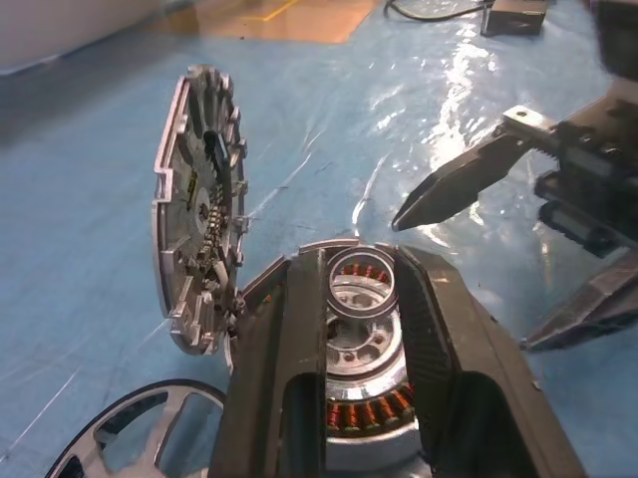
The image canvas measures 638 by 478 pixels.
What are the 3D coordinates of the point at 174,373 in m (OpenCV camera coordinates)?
(-0.065, 0.060, 0.175)

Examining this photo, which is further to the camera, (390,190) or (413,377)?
(390,190)

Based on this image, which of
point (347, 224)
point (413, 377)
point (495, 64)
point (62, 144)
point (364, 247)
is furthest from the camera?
point (495, 64)

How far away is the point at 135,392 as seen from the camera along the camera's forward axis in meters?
0.158

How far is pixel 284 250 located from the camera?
233mm

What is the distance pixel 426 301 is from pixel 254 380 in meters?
0.035

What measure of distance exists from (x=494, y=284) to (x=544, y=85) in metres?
0.312

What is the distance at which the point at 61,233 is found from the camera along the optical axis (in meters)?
0.256

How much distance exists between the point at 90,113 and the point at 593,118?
43.8 centimetres

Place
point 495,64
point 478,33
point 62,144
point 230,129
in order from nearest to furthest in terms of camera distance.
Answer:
point 230,129
point 62,144
point 495,64
point 478,33

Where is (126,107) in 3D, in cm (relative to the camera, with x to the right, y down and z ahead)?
(-20.6, -14.3, 41.2)

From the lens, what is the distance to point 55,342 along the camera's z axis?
0.191 metres

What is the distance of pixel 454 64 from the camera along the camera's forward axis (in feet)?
1.519

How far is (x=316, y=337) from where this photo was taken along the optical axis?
2.69 inches

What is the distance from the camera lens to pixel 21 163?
13.00 inches

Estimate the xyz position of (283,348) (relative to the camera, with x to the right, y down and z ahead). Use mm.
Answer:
(-6, 18, 67)

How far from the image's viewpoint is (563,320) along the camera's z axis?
130 millimetres

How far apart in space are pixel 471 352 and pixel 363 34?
0.601 metres

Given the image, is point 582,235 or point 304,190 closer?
point 582,235

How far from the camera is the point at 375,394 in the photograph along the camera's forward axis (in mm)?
133

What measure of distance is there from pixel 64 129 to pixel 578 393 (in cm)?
45.2

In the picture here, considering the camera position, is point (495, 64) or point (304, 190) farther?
point (495, 64)

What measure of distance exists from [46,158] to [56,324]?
20.4cm
